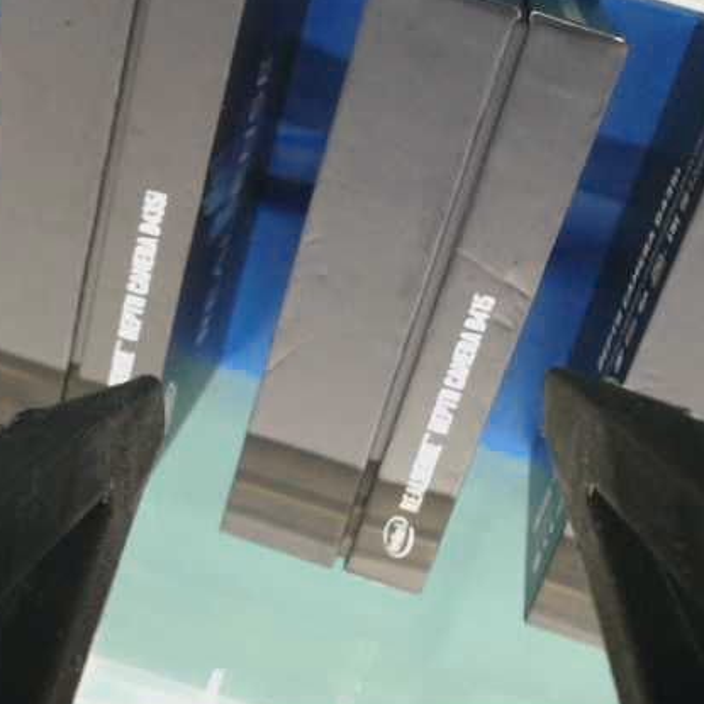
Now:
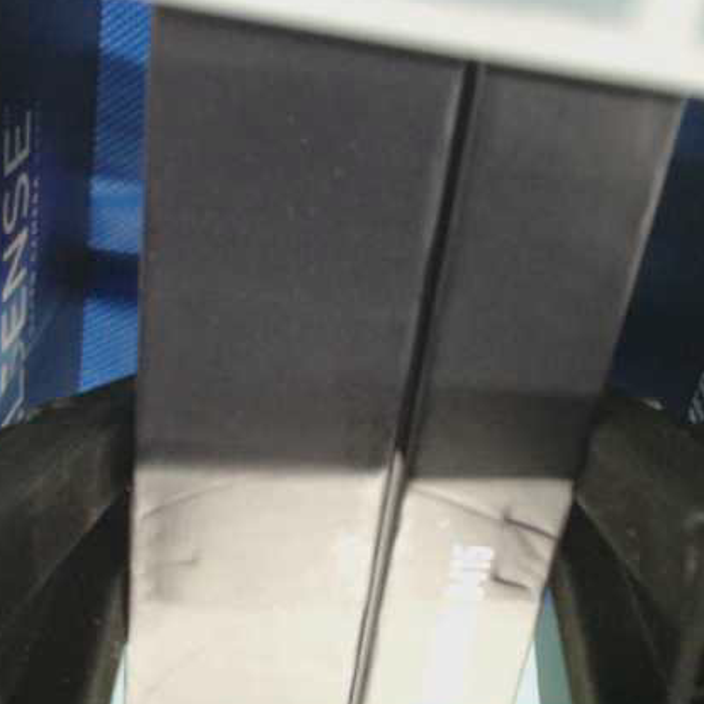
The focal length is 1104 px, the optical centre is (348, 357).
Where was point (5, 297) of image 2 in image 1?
[240, 161]
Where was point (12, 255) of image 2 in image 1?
[247, 138]
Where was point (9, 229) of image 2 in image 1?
[250, 120]
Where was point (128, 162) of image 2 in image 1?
[303, 114]
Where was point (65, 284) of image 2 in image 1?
[255, 184]
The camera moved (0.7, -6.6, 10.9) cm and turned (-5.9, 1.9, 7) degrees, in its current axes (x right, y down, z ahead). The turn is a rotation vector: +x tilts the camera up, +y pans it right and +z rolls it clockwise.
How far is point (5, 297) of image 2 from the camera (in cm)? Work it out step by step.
Match in image 1: (240, 161)
Lens distortion: small
Without the rotation = (240, 161) rotated by (5.9, -1.9, -7) degrees = (169, 58)
Shift in y = 58 - 297 = -239 px
Pixels from centre = 58 - 357 = -299 px
Depth = (focal length · move down - pixels from centre · move ahead) / shift = (1104 · (-6.6) - (-299) · 10.9) / (-239) = (-7286.4 - (-3259.1)) / (-239) = -4027.3 / (-239) = 16.9 cm
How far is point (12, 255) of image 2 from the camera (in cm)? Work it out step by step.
Match in image 1: (247, 138)
Lens distortion: small
Without the rotation = (247, 138) rotated by (5.9, -1.9, -7) degrees = (173, 33)
Shift in y = 33 - 255 = -222 px
Pixels from centre = 33 - 357 = -324 px
Depth = (focal length · move down - pixels from centre · move ahead) / shift = (1104 · (-6.6) - (-324) · 10.9) / (-222) = (-7286.4 - (-3531.6)) / (-222) = -3754.8 / (-222) = 16.9 cm
